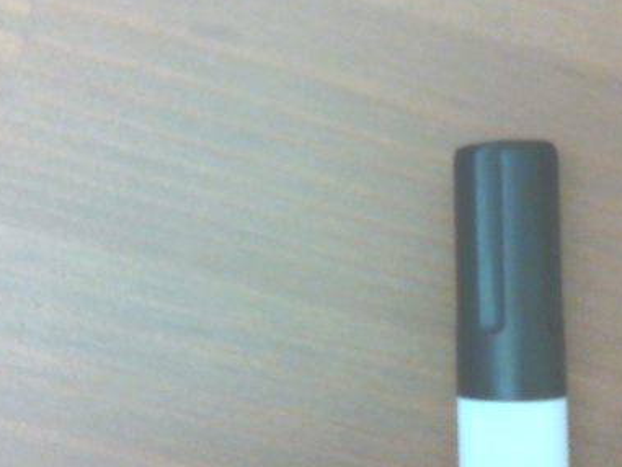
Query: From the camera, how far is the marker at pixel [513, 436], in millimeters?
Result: 136
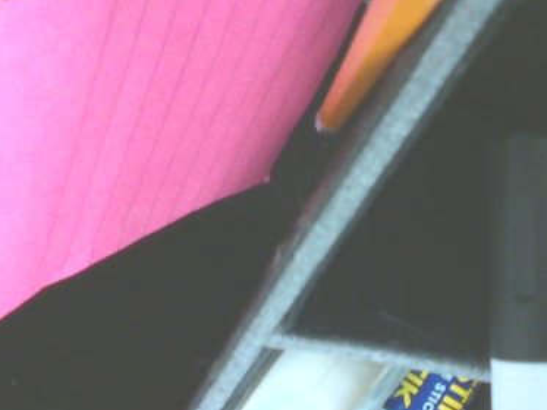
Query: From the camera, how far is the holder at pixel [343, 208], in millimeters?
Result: 129
